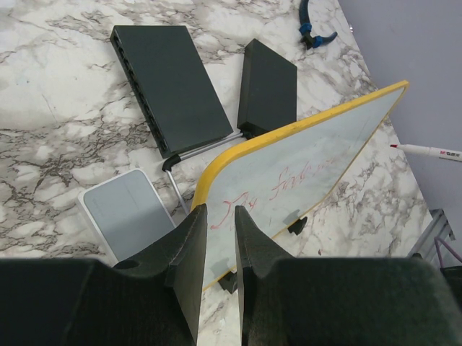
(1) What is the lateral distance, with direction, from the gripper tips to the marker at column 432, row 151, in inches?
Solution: right 7.9 inches
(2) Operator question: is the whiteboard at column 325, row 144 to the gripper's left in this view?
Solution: no
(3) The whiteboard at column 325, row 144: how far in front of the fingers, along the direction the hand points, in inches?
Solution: about 3.9 inches
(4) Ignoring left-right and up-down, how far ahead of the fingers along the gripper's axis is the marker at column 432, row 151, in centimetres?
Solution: about 11.2 centimetres
